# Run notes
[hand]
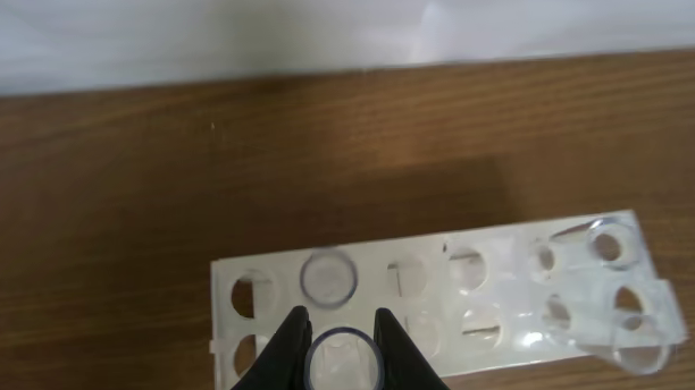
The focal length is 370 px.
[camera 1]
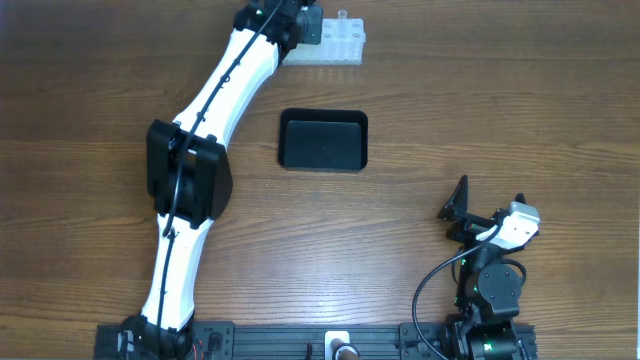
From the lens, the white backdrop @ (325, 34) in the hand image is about twenty-five centimetres away.
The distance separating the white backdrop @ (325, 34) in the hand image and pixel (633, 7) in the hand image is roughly twenty-one centimetres.
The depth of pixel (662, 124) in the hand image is twenty-eight centimetres.
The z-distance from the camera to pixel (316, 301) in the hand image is fourteen centimetres.
